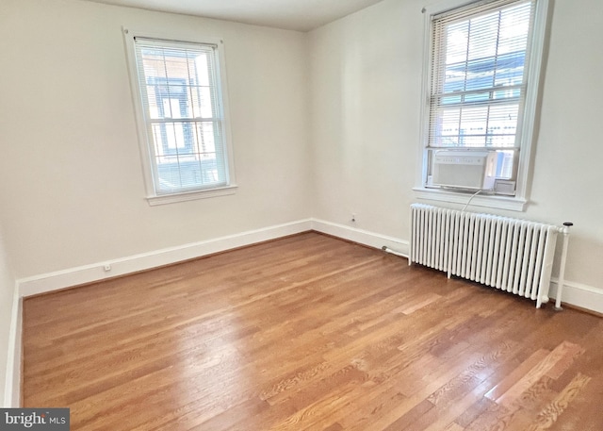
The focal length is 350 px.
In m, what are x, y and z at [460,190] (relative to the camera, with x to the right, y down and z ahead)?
(1.49, -0.23, 3.27)

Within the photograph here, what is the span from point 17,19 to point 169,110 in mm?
1346

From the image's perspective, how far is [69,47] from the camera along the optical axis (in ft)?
10.2

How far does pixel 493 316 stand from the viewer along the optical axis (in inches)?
102

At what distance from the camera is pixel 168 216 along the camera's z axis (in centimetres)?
387

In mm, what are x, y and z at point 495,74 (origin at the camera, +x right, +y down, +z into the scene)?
(1593, -1155, 2859)

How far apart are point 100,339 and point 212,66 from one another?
2.94 meters

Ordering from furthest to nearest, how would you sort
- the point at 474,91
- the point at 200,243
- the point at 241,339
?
1. the point at 200,243
2. the point at 474,91
3. the point at 241,339

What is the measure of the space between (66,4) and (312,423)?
3797 millimetres

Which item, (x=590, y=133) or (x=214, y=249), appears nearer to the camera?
(x=590, y=133)

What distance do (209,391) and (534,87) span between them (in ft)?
10.1

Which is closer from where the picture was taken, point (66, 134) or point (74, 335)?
point (74, 335)

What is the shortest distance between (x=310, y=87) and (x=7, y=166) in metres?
3.37

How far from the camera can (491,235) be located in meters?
2.91

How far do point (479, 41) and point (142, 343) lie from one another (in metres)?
3.54

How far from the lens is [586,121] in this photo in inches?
96.1

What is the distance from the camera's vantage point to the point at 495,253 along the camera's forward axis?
2.90m

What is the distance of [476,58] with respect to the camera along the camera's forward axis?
9.71 feet

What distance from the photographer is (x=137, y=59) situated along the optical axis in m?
3.42

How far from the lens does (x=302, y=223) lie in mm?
4992

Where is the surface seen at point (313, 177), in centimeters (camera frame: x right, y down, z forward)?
(17, -53, 492)

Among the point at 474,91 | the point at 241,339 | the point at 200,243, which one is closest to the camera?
the point at 241,339
